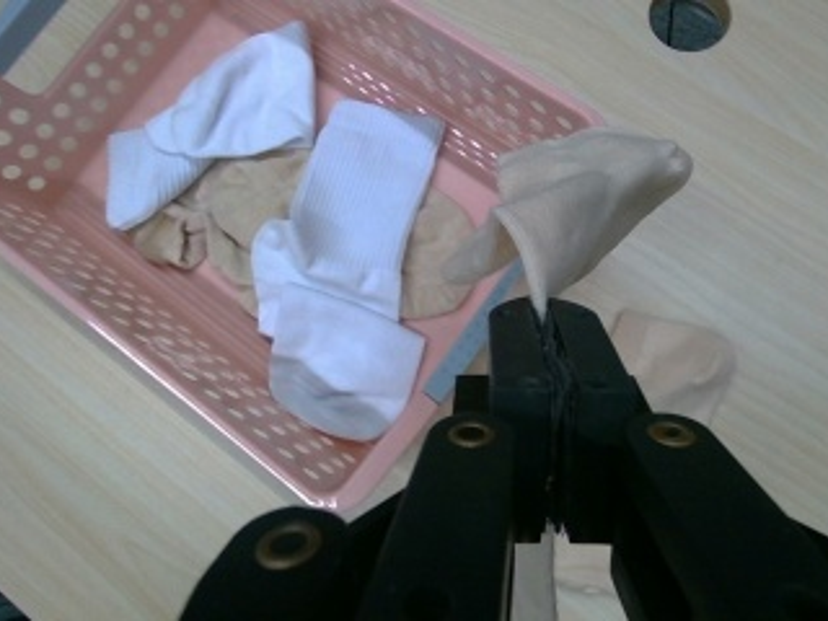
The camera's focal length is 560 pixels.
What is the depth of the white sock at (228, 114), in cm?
34.6
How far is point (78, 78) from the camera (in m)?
0.322
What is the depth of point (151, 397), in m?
0.334
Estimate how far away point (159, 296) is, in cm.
33.7
